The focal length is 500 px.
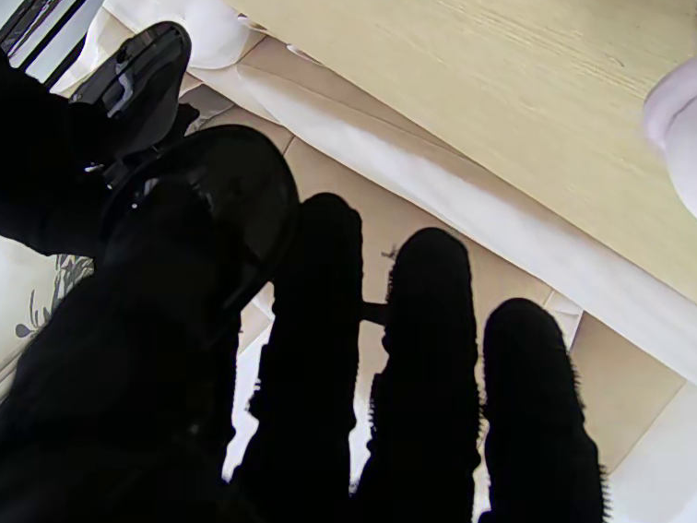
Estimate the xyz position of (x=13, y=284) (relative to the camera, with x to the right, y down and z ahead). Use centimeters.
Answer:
(-52.0, 3.6, 72.3)

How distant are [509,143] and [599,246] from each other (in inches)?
5.32

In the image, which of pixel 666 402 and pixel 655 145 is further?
pixel 666 402

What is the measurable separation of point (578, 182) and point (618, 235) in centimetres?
6.7

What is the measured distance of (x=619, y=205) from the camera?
0.437 meters

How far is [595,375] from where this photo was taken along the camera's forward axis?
477mm

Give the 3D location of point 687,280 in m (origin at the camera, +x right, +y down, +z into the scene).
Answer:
(0.279, 0.016, 0.455)

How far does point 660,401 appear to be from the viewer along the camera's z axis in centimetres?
45.9

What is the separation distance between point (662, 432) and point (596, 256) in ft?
0.526

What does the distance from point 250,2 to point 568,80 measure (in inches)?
23.40

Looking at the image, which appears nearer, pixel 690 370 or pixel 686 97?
pixel 686 97

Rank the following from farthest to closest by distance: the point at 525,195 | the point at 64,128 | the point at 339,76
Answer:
1. the point at 339,76
2. the point at 525,195
3. the point at 64,128

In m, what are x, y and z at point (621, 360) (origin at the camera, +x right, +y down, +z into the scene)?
(0.237, 0.086, 0.476)

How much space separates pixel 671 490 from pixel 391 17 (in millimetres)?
453

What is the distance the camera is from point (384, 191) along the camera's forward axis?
62.2 centimetres

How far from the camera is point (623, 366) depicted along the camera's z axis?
0.474 m

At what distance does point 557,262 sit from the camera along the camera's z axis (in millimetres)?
524

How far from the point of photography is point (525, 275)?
528 mm

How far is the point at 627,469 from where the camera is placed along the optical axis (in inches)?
17.55

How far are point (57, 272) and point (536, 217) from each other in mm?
648

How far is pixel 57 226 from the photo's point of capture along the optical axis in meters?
0.194

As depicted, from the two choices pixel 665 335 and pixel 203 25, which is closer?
pixel 665 335

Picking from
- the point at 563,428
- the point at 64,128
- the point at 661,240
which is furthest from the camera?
the point at 661,240
